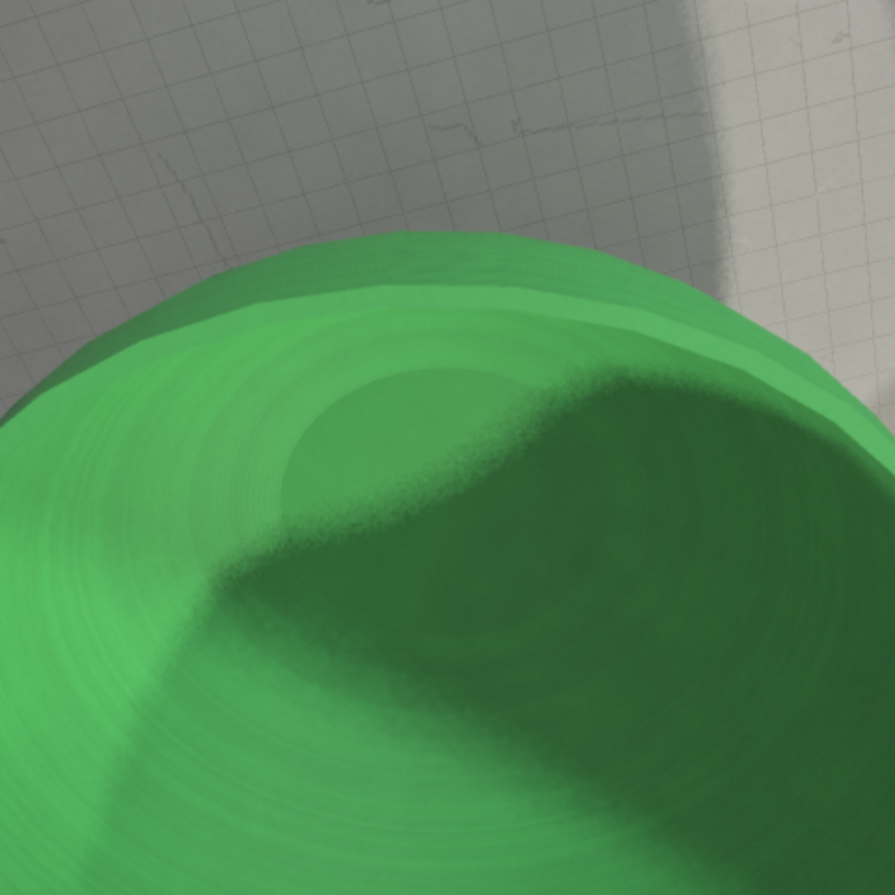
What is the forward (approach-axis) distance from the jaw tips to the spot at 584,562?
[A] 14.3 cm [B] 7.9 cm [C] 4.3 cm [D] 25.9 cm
A
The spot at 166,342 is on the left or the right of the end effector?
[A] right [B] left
B
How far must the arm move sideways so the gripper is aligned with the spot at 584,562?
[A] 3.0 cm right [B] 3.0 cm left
A
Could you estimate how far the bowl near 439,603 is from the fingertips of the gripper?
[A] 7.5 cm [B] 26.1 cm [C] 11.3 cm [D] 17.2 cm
D
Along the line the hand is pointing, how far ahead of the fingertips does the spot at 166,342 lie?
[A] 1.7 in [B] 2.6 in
B
